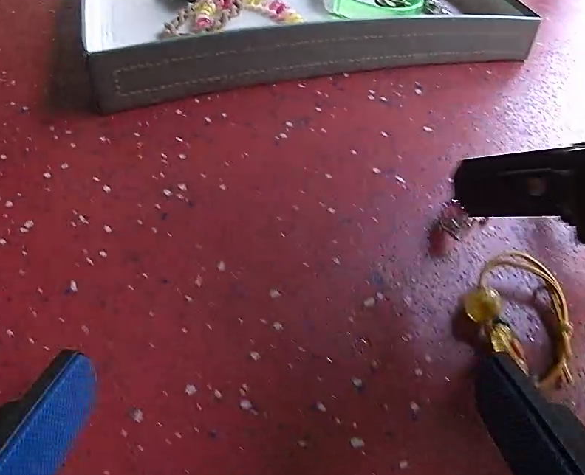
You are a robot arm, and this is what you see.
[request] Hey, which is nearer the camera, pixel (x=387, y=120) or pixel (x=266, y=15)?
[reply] pixel (x=387, y=120)
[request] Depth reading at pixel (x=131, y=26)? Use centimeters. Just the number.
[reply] 26.4
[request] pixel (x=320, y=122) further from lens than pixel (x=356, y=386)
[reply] yes
